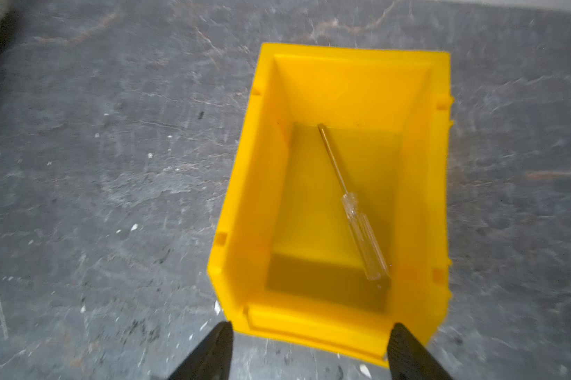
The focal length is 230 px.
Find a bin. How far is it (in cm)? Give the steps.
Location: (421, 172)
Edge pixels: (225, 199), (446, 211)
Apparent span = √((446 - 225)² + (211 - 199)²) = 221 px
Actual span ≈ 11.9 cm
Depth = focal length × actual span / apparent span = 230 × 11.9 / 221 = 12.4 cm
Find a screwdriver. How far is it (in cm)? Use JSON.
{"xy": [352, 204], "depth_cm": 20.1}
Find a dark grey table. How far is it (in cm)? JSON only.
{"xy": [100, 172], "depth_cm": 24.3}
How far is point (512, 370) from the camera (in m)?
0.166
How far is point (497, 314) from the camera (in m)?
0.175
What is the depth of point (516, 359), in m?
0.167
